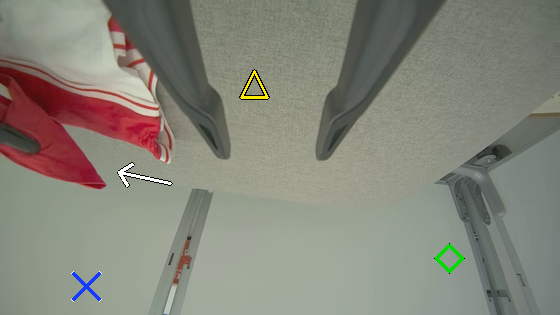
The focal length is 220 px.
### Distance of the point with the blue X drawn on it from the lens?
About 590 millimetres.

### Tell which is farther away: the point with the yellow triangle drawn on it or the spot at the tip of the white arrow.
The spot at the tip of the white arrow.

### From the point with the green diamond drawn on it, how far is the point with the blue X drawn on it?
About 1177 millimetres.

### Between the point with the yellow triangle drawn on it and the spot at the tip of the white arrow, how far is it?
About 387 millimetres.

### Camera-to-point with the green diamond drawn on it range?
About 747 millimetres.

